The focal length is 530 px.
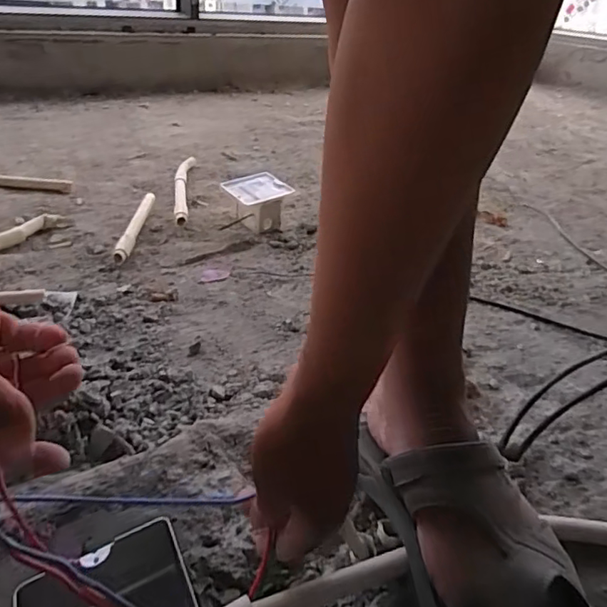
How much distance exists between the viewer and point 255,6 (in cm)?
199.6

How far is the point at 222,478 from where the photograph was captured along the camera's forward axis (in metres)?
0.481

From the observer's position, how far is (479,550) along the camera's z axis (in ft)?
1.278

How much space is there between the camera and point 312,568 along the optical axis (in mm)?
438

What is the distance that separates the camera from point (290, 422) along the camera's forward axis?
0.323m

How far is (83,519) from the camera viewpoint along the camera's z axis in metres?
0.433

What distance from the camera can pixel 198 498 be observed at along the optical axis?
1.515 ft

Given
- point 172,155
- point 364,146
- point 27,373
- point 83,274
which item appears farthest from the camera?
point 172,155

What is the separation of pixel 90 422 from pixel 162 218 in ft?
1.635

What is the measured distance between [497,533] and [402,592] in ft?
0.274

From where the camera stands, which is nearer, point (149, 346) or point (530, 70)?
point (530, 70)

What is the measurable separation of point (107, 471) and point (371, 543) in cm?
22.4

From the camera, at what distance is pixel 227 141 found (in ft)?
4.576

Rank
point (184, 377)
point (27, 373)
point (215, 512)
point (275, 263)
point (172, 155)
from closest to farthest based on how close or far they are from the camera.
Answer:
point (27, 373) < point (215, 512) < point (184, 377) < point (275, 263) < point (172, 155)

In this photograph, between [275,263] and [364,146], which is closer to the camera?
[364,146]

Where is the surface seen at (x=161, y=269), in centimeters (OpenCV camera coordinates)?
(-21.7, -5.5, 79.4)

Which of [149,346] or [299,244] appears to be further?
[299,244]

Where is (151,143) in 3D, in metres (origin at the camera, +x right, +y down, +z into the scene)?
(-0.415, -0.438, 1.366)

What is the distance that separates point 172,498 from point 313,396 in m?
0.213

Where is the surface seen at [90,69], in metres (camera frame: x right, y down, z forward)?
(-0.770, -0.844, 1.767)

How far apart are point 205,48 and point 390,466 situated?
6.229 ft

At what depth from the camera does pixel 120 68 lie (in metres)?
1.816

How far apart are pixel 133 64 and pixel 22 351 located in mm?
1814
